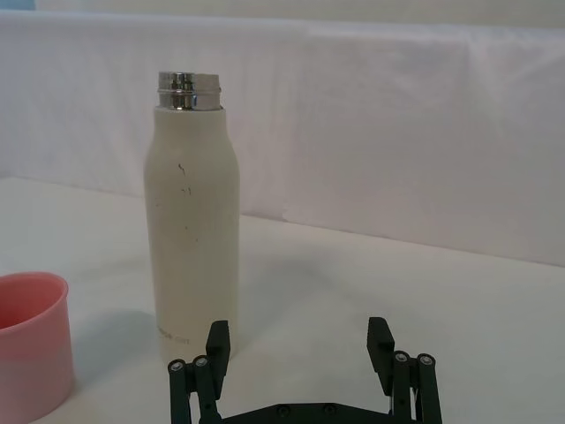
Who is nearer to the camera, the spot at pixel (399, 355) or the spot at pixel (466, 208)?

The spot at pixel (399, 355)

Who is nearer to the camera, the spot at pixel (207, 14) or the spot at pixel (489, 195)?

The spot at pixel (489, 195)

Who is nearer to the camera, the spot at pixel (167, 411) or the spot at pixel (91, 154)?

The spot at pixel (167, 411)

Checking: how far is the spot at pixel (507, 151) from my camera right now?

Approximately 44.5 cm

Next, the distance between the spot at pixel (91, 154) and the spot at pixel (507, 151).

Approximately 65.8 cm

